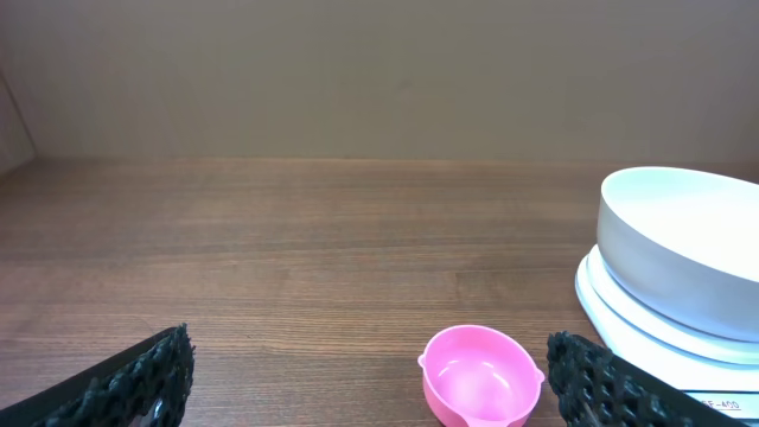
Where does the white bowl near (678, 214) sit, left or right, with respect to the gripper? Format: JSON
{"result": "right"}
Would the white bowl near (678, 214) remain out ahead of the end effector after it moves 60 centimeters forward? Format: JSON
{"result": false}
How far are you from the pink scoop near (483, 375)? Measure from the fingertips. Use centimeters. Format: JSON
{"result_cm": 20.3}
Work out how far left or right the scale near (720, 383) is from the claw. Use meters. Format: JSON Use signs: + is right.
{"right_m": 0.226}
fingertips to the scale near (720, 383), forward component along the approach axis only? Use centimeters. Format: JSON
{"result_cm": 10.8}
